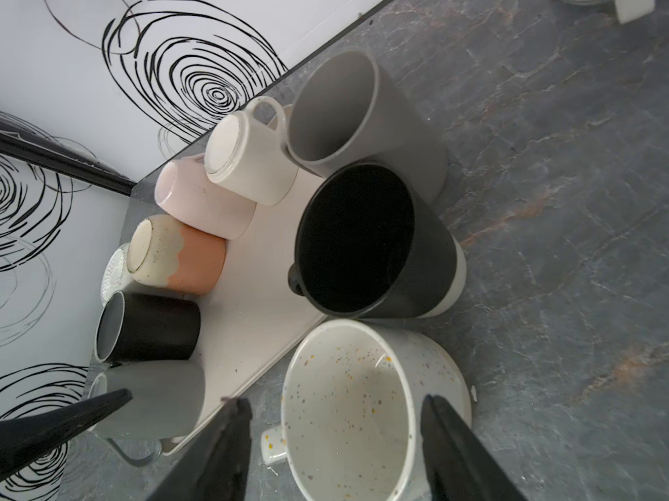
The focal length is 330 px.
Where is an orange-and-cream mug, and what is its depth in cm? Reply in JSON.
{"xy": [174, 259], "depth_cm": 40.7}
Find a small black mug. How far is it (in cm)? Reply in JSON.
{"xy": [149, 330], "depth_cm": 40.0}
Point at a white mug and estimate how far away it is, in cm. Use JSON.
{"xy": [251, 155], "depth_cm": 35.6}
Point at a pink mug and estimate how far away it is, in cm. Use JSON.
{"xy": [201, 202], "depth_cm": 39.5}
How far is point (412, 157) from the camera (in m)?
0.232
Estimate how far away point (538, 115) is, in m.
0.242
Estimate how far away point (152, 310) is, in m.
0.410
